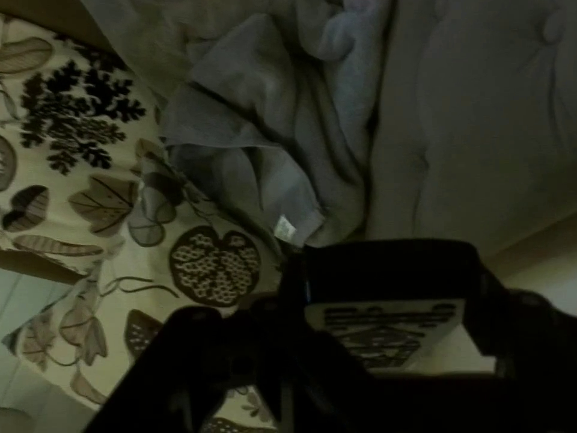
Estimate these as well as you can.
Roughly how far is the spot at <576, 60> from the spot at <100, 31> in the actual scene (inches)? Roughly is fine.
About 22 in

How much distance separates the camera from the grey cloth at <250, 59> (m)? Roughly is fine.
About 0.52 m

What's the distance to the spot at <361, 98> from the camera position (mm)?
About 489 mm

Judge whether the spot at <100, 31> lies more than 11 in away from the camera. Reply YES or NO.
YES

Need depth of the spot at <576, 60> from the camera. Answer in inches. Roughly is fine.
About 10 in

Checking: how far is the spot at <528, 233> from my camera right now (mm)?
About 341 mm

